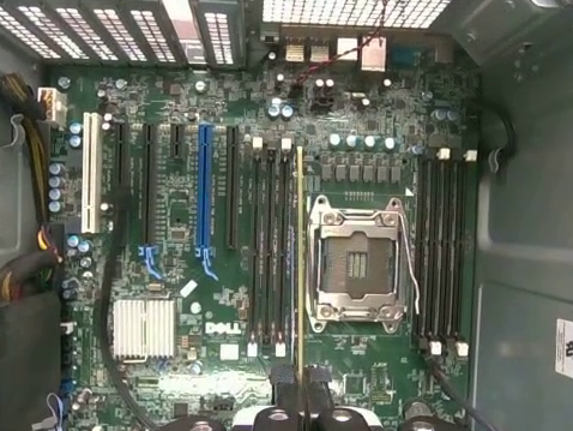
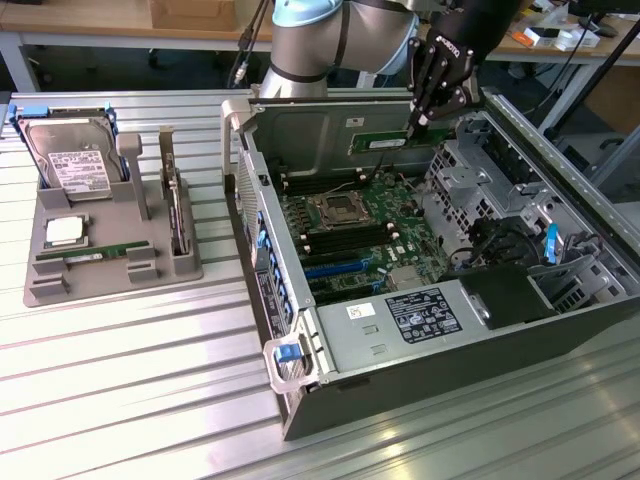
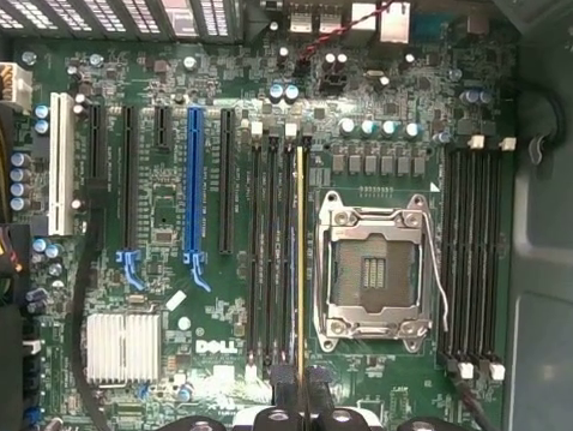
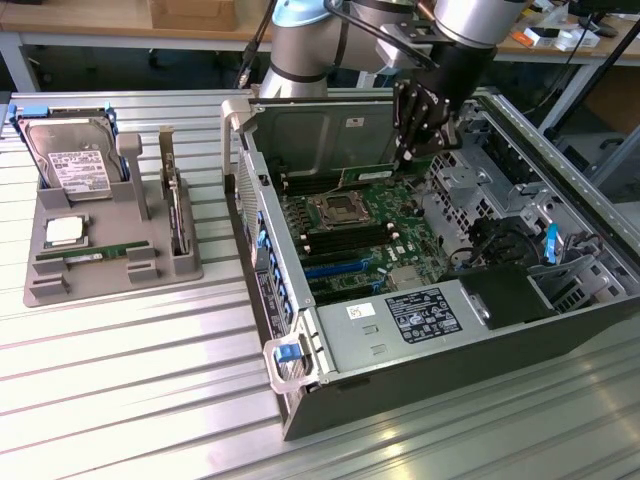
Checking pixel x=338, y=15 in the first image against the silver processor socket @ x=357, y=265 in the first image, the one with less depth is pixel x=338, y=15 in the first image.
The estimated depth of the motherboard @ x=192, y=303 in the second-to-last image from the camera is 0.300m.
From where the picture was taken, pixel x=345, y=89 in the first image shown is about 0.363m away.
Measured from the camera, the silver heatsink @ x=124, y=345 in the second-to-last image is 0.292m away.
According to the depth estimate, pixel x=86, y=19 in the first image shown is 0.270m from the camera.
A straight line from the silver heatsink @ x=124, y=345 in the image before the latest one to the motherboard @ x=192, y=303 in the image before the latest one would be 0.050m long.
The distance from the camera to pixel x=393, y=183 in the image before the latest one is 0.309m.
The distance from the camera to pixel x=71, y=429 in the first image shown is 0.345m.
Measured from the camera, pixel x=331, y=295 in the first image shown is 0.354m away.
